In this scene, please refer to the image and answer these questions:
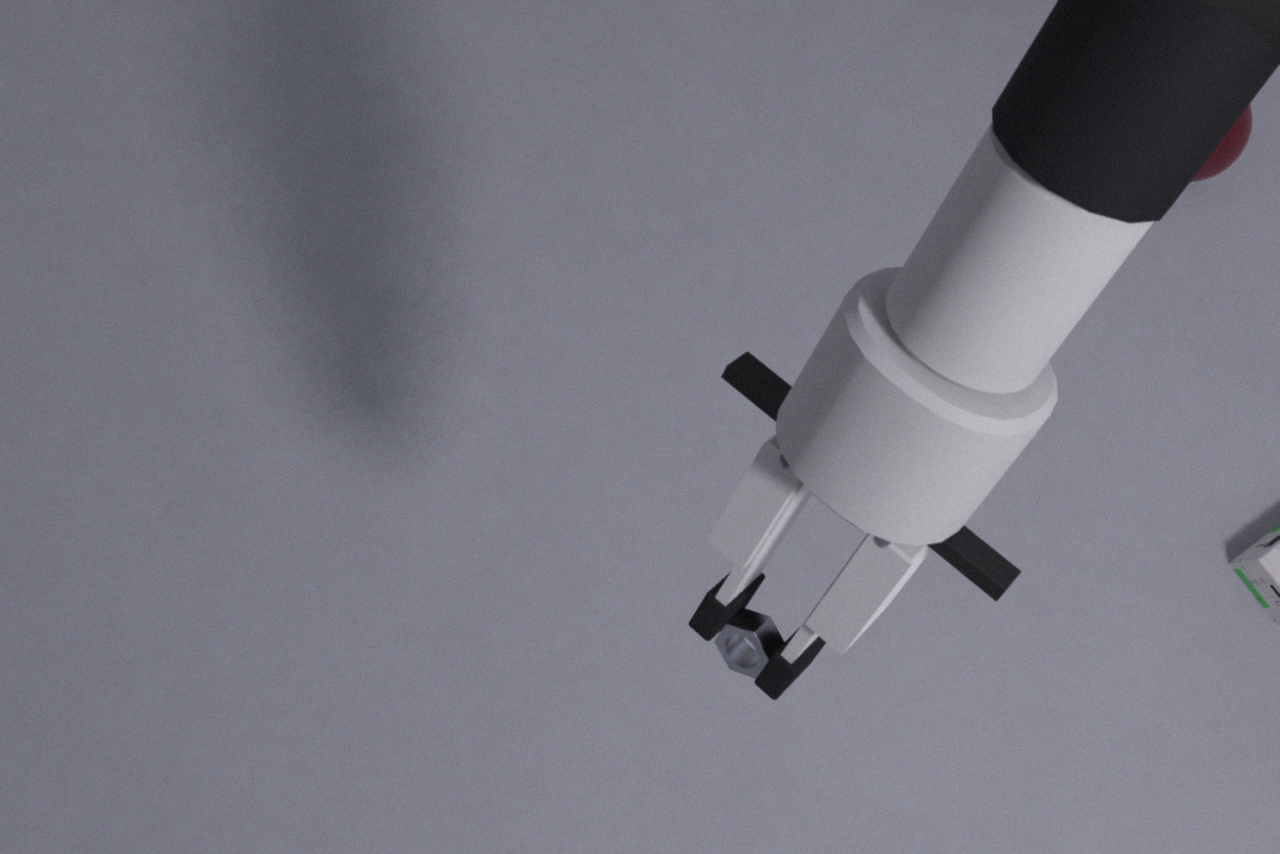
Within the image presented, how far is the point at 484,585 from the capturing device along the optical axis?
2.607ft

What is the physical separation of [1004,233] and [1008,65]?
579 mm

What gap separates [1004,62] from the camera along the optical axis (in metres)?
0.847

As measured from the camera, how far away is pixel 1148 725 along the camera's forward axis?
30.84 inches

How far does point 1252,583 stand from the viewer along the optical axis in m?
0.786

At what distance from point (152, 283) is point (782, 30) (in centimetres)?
41.4

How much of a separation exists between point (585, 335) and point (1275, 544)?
40.8 centimetres

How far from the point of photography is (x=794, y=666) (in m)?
0.432

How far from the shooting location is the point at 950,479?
1.159ft

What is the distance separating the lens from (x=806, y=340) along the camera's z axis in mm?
819

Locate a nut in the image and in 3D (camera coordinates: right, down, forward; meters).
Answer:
[754,632], at (0.037, 0.067, 0.445)

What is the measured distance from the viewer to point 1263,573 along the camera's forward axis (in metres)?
0.765

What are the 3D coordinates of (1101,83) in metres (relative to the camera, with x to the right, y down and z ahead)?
(0.096, -0.072, 0.286)

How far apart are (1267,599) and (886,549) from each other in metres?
0.495

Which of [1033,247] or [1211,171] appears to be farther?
[1211,171]

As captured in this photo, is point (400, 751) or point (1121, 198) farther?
point (400, 751)

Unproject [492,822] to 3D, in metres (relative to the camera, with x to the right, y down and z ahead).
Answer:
(-0.083, 0.223, 0.774)

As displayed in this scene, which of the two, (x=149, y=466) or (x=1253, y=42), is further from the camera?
(x=149, y=466)
